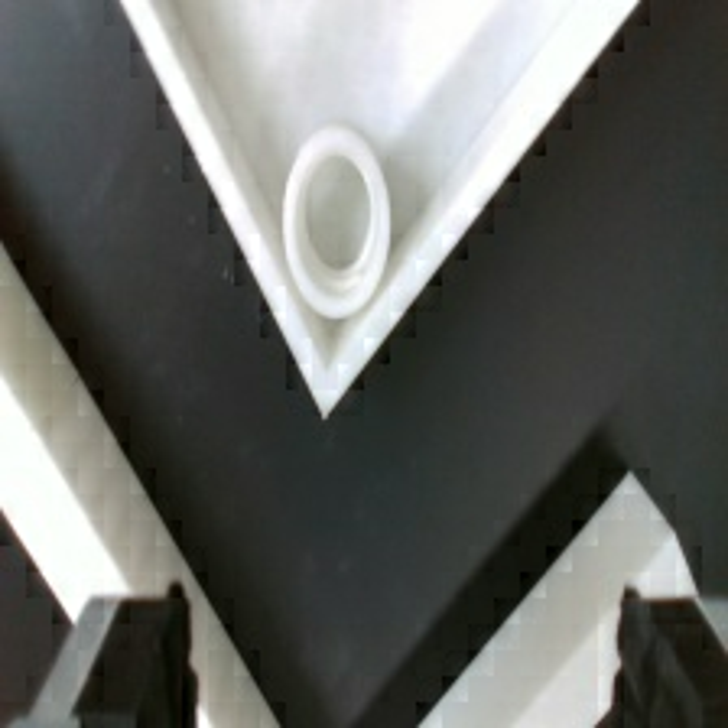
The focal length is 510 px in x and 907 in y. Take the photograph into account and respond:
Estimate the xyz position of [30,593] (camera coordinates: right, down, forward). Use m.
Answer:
(-0.132, 0.052, 0.200)

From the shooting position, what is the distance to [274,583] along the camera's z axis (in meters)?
0.202

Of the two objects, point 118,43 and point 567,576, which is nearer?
point 118,43

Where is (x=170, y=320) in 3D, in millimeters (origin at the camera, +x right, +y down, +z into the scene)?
(-70, -8, 182)

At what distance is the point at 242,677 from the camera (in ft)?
0.641

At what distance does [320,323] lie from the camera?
16.7 cm

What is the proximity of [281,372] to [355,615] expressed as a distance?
0.211 feet

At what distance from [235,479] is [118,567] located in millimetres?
42

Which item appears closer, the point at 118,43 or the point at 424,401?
the point at 118,43

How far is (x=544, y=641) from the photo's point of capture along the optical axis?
0.188 meters

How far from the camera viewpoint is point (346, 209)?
0.577 ft

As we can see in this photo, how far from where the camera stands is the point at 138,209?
0.174 metres

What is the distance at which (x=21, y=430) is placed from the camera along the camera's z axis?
16.0 centimetres

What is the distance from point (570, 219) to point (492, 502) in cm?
6.6

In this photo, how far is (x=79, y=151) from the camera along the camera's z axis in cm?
17.0

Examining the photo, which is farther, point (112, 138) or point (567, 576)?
point (567, 576)

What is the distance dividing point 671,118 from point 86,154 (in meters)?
0.200

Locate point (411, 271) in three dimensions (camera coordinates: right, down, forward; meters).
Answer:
(0.013, -0.015, 0.155)

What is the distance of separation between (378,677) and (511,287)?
0.339ft

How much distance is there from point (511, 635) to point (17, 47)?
0.208 metres

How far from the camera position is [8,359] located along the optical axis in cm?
16.0
